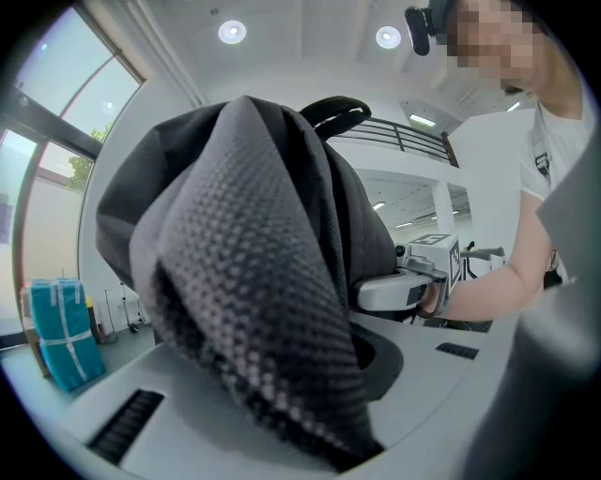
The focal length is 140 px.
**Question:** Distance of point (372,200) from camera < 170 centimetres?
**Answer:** no

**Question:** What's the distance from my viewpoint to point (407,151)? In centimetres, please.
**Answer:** around 208.9 centimetres

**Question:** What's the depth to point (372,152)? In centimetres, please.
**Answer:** around 187.4 centimetres

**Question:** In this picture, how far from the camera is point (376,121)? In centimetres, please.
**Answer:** around 210.8 centimetres

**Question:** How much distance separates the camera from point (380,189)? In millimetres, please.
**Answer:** around 3005 millimetres

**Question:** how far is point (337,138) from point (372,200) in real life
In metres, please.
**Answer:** around 2.093 metres

